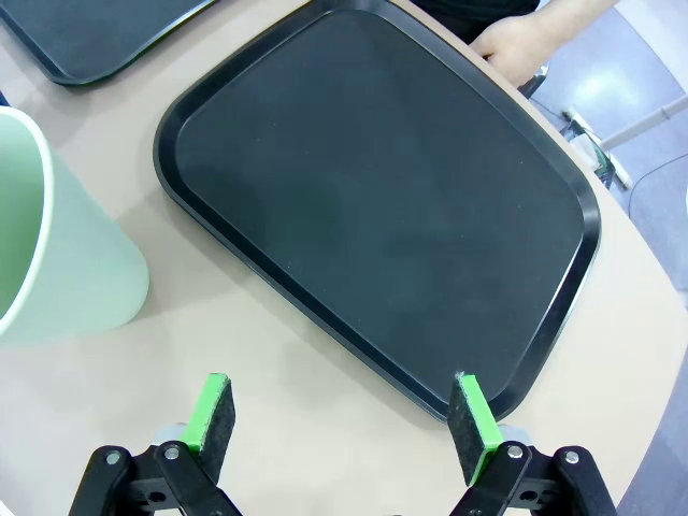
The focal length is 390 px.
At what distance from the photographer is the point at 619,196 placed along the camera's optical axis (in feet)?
4.446

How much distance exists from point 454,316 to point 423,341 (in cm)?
3.1

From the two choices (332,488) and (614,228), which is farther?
(614,228)

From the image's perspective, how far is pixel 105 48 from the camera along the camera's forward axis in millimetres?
252

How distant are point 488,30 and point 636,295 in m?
0.329

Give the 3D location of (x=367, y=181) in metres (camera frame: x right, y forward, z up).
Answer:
(0.016, 0.283, 0.063)

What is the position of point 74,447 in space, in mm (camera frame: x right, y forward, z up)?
(-199, 213, -134)

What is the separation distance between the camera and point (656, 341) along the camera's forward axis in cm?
32.9

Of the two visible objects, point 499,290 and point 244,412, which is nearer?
point 244,412

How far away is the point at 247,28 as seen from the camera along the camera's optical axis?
285 millimetres

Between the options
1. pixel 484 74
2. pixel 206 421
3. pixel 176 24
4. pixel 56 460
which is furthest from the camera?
pixel 484 74

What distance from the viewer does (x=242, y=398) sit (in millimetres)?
247

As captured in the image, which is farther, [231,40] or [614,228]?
[614,228]

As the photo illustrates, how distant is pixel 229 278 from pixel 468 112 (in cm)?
24.3

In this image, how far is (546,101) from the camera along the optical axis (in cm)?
134.3

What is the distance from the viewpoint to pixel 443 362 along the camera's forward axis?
0.275m

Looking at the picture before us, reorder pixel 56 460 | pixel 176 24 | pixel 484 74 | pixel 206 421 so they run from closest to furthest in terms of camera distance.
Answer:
pixel 206 421 < pixel 56 460 < pixel 176 24 < pixel 484 74

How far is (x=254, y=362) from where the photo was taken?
0.828 feet

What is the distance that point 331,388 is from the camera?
26.1 centimetres

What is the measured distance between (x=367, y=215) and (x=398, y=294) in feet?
0.200

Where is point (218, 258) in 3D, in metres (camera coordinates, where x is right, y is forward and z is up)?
(-0.086, 0.257, 0.005)

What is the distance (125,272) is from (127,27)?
0.790ft

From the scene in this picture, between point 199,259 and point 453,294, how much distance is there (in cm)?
18.5
